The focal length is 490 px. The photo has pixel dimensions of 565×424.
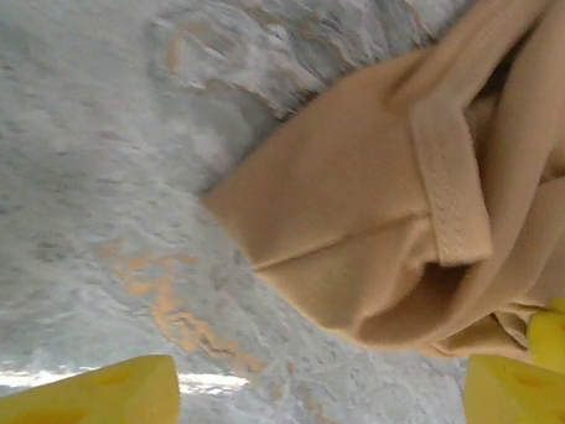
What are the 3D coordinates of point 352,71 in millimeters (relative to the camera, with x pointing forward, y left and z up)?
(158, -23, 46)

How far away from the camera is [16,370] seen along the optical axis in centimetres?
12.5

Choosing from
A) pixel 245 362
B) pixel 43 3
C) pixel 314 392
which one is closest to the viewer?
pixel 43 3

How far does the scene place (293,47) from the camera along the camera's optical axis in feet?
0.47

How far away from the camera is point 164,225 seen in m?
0.14

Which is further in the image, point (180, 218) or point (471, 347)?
point (471, 347)

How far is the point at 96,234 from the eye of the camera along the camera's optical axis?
0.418 feet

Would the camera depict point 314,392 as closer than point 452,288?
No

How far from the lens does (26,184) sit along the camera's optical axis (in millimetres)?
117

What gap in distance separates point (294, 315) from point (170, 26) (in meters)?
0.10

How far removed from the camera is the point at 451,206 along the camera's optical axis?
0.13 m

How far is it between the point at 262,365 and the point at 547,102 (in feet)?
0.43

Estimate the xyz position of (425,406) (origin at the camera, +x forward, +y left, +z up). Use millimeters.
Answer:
(224, -67, -90)

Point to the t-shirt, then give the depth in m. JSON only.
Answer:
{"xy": [382, 212], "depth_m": 0.136}

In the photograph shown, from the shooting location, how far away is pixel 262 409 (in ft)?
0.56

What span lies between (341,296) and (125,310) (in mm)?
60

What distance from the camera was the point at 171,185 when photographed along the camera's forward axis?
135 millimetres

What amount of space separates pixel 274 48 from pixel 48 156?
2.66 inches
